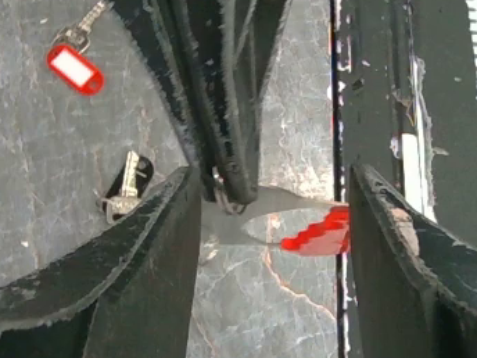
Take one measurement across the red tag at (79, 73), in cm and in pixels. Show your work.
Physical span ~ 4.8 cm
Opposite edges: (51, 50), (99, 90)
Apparent span = sqrt((99 - 51)**2 + (90 - 50)**2) = 62 px
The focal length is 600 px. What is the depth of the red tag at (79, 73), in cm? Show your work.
Distance = focal length * physical span / apparent span = 600 * 4.8 / 62 = 46.5 cm
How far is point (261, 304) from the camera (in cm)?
40.2
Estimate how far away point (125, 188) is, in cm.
41.5
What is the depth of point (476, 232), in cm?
43.2
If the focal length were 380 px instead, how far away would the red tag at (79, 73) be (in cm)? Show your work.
Distance = focal length * physical span / apparent span = 380 * 4.8 / 62 = 29.4 cm
